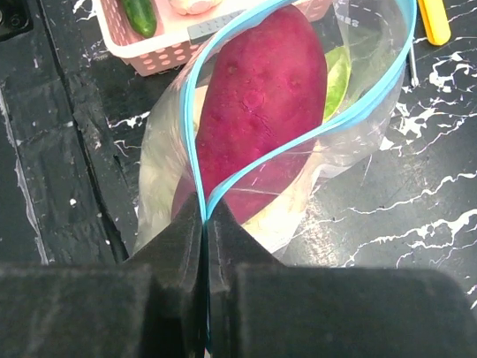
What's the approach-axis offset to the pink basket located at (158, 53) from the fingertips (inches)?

7.0

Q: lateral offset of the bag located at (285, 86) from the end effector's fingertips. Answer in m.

right: 0.032

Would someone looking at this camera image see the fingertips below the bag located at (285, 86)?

yes

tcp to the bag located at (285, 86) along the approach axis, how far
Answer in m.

0.032

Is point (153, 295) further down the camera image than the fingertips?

yes

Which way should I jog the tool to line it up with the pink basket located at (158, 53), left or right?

left

